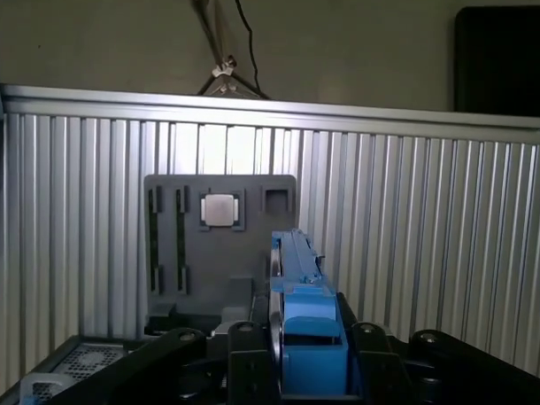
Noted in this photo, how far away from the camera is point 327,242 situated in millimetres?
497

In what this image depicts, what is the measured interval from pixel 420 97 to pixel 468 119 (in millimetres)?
873

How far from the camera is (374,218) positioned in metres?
0.497

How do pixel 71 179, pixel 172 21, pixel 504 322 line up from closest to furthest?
1. pixel 71 179
2. pixel 504 322
3. pixel 172 21

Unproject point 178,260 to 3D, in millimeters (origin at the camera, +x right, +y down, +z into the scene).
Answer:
(-124, 78, 474)

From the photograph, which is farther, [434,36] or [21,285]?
[434,36]

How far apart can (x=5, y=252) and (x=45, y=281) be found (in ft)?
0.219

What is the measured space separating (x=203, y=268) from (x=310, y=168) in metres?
0.204

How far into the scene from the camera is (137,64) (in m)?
1.230

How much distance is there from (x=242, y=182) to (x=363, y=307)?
0.252 m

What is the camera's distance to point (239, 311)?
357 millimetres

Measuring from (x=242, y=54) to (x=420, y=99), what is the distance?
66.6 cm

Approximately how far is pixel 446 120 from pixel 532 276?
27.0 cm

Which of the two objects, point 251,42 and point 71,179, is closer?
point 71,179

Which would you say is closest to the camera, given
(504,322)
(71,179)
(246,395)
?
(246,395)

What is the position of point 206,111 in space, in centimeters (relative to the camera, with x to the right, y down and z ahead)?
(-8.6, -12.5, 47.9)

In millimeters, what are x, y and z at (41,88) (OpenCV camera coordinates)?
(-305, -152, 464)

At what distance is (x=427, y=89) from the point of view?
1277mm

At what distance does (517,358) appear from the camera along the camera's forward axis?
1.718ft

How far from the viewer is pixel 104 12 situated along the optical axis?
1.213m

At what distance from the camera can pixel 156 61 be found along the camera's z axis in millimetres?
1230

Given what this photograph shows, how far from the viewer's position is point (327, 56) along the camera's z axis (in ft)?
4.087

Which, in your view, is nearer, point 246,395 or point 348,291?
point 246,395
